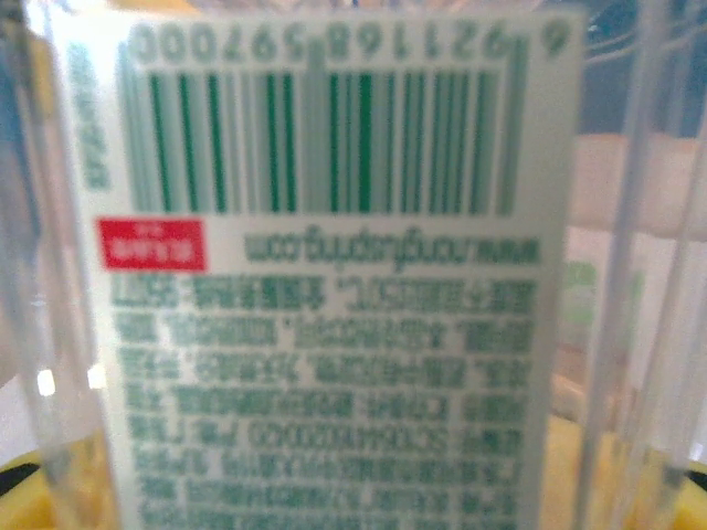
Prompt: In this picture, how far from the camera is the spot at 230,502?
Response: It's about 5.5cm away.

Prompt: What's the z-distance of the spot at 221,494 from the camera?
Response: It's about 5.5cm away.

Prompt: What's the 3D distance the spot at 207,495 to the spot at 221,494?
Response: Around 0.2cm, point to point.

